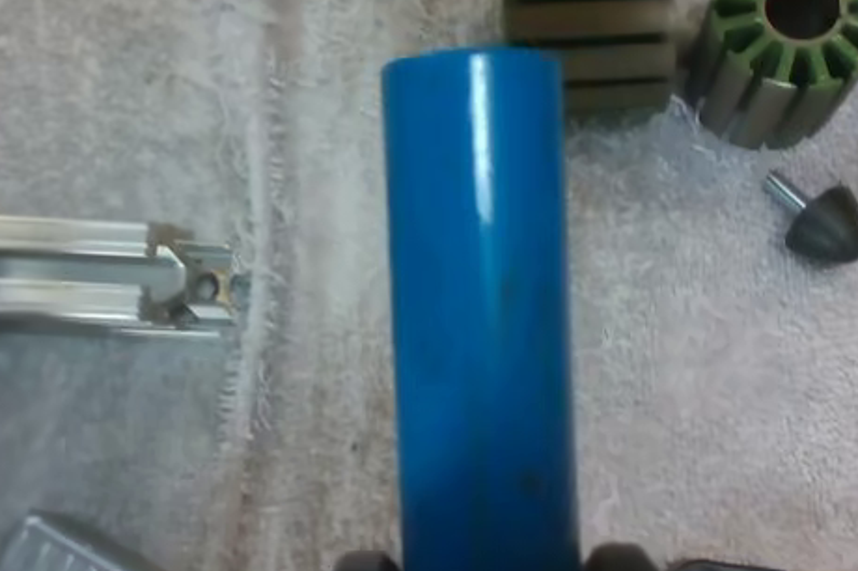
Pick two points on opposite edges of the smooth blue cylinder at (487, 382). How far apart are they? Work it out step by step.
Actual size ≈ 1.4 cm
Endpoints: (397, 386), (570, 379)
Size in pixels = √((570 - 397)² + (386 - 379)²) = 173 px
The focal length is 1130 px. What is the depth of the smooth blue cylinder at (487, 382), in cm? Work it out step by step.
Depth = focal length · actual size / size in pixels = 1130 · 1.4 / 173 = 9.1 cm
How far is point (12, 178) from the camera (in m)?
0.302
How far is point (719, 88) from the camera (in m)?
0.277
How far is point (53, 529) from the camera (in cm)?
25.3
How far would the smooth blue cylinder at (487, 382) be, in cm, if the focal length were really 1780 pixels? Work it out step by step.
Depth = focal length · actual size / size in pixels = 1780 · 1.4 / 173 = 14.4 cm
